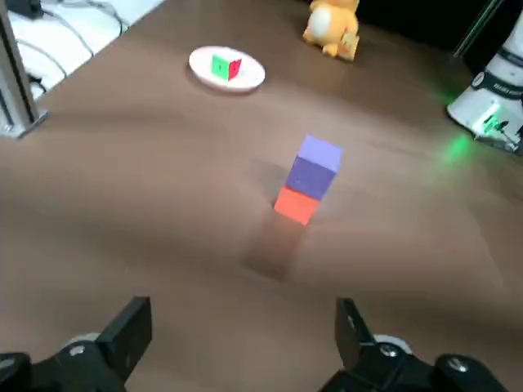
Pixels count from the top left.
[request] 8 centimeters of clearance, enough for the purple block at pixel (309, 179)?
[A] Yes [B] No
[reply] A
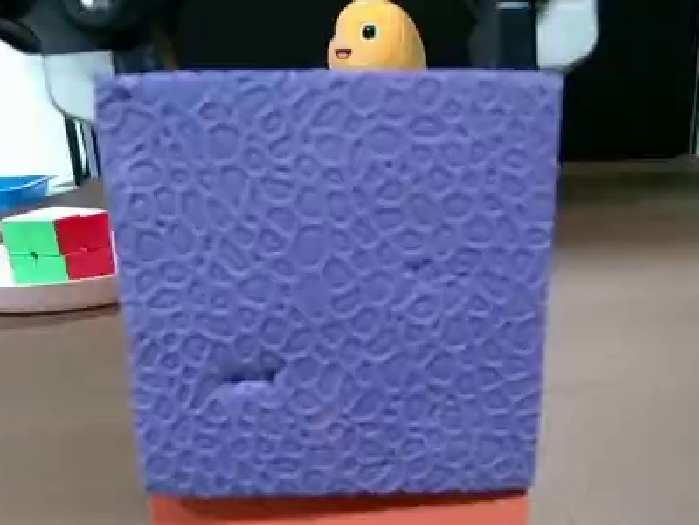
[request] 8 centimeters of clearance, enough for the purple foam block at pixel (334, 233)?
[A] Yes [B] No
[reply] A
